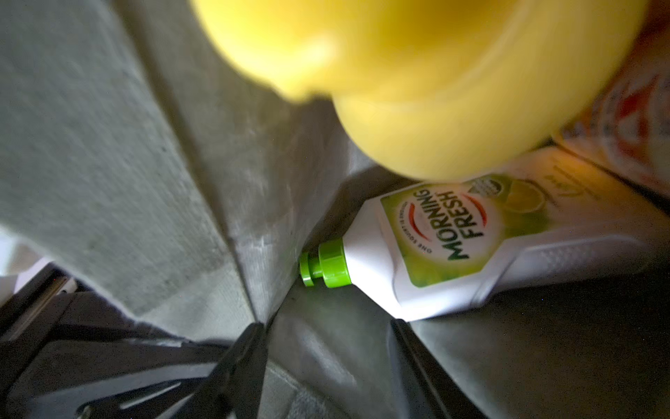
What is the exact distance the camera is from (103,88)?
0.041 meters

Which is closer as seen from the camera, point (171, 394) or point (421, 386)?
point (421, 386)

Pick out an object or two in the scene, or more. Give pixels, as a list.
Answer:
- white green-capped bottle (471, 247)
- big yellow bottle (435, 72)

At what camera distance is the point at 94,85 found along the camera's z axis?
0.133 feet

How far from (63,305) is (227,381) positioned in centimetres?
9.3

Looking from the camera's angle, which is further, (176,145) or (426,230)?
(426,230)

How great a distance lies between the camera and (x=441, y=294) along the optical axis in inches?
4.05

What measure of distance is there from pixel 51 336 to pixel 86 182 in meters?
0.097

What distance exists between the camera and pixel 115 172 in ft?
0.158

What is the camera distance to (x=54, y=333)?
9.6 centimetres

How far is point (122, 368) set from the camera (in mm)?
96

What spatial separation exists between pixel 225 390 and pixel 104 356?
0.070 meters

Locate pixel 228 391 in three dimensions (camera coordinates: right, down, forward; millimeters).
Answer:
(-28, 51, 68)

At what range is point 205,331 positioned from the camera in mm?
106

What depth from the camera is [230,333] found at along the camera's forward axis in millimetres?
113

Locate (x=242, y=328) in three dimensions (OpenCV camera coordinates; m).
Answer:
(-0.041, 0.057, 0.113)

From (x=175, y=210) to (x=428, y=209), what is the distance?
110 millimetres

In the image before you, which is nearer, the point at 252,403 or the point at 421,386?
the point at 421,386
